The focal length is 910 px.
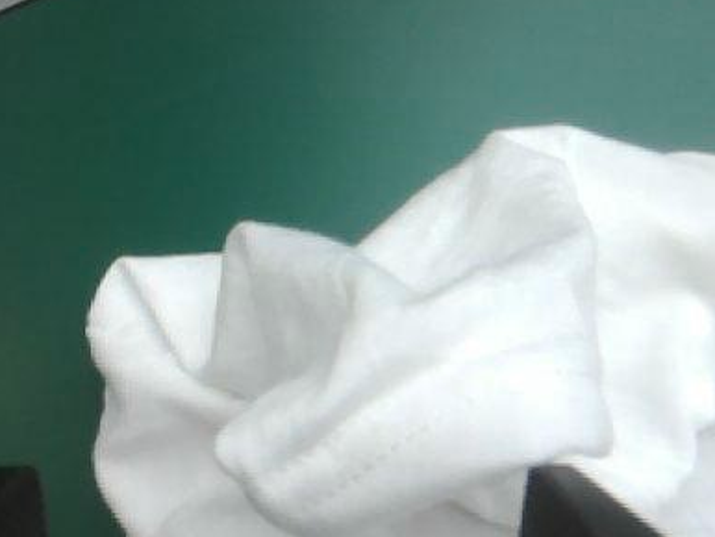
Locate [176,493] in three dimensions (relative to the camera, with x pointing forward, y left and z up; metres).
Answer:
(0.224, 0.045, -0.056)

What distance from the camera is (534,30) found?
244 mm

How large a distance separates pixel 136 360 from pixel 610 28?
146 mm

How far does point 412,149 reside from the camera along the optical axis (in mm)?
239

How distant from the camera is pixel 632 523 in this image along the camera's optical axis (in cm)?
10.2

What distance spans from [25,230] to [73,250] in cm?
1.7

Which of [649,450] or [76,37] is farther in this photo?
[76,37]

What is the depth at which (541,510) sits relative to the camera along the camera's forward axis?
110mm

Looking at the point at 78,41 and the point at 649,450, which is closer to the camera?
the point at 649,450

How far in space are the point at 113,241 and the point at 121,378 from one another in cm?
4.4

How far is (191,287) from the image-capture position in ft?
0.776

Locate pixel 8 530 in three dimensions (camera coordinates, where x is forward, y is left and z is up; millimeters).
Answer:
(100, 39, -30)

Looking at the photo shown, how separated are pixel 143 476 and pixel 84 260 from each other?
2.55 inches

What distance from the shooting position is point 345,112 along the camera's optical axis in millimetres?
247

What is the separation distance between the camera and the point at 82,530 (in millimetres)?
228

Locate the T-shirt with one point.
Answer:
(434, 393)

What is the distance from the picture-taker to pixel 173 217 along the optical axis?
0.250m
